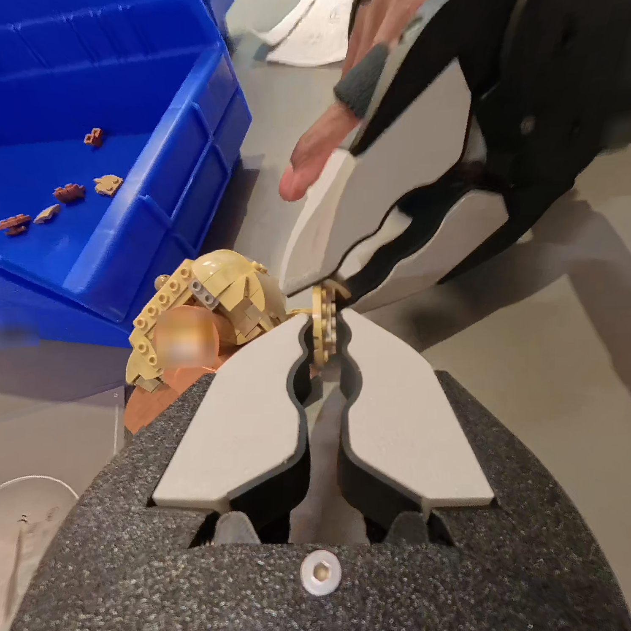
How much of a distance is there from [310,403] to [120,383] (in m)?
0.12

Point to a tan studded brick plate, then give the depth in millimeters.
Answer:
[323,326], 128 millimeters

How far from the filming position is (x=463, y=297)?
0.20 m

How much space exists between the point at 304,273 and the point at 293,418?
0.219ft

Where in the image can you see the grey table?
(533, 375)

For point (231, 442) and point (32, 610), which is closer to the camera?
point (32, 610)

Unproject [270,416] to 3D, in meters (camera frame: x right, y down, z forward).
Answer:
(-0.011, 0.024, 0.079)

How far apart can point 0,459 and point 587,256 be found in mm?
366

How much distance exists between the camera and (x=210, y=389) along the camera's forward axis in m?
0.09

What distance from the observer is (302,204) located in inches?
10.31

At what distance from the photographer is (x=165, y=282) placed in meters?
0.17

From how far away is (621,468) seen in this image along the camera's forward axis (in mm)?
137

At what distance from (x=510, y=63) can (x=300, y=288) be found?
97 mm

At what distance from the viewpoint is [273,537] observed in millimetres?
153

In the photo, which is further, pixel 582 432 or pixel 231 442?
pixel 582 432

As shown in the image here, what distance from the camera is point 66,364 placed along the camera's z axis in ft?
0.77

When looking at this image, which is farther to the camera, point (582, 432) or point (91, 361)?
point (91, 361)

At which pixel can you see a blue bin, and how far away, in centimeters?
(165, 182), 19.6 centimeters

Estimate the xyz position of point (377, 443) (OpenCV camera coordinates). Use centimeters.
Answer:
(1.4, 2.8, 7.2)

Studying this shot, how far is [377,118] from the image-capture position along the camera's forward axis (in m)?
0.11
